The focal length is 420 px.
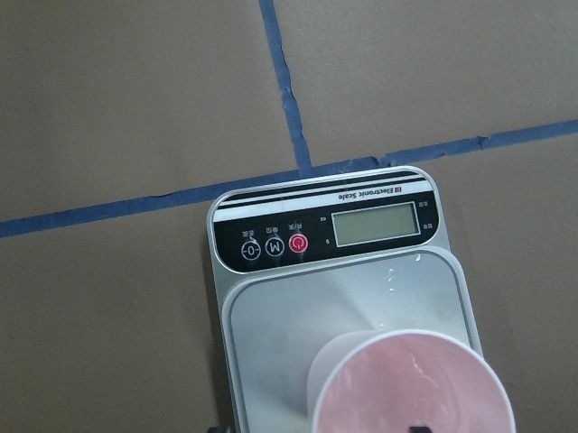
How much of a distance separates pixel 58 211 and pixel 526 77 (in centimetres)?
34.1

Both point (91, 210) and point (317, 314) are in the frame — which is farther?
point (91, 210)

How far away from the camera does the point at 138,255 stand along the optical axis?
0.880 ft

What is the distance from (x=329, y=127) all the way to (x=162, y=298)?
0.159 m

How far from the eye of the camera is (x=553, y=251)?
11.64 inches

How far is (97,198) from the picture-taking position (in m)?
0.271

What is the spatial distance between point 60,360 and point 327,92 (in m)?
0.245

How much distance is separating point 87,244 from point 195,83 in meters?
0.128

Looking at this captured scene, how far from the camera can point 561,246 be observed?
29.7cm

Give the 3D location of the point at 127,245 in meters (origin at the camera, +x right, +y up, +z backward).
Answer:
(-0.103, -0.017, -0.269)

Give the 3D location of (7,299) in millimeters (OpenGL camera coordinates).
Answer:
(-174, -49, -258)

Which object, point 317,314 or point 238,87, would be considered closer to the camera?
point 317,314

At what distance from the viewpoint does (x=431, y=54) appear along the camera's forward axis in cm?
30.6

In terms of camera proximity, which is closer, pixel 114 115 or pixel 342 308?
pixel 342 308

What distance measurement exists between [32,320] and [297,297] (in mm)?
165

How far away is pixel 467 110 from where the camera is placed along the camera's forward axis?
0.303 m

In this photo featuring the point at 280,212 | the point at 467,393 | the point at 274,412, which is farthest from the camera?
the point at 280,212

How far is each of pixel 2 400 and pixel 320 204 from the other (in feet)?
0.740

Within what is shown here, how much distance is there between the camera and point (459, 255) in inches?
11.35

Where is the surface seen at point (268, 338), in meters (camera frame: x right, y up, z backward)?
(-0.012, -0.068, -0.238)

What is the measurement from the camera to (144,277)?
26.7cm

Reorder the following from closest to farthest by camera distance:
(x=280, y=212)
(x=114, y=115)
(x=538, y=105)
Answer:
(x=280, y=212)
(x=114, y=115)
(x=538, y=105)

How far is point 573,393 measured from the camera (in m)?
0.284
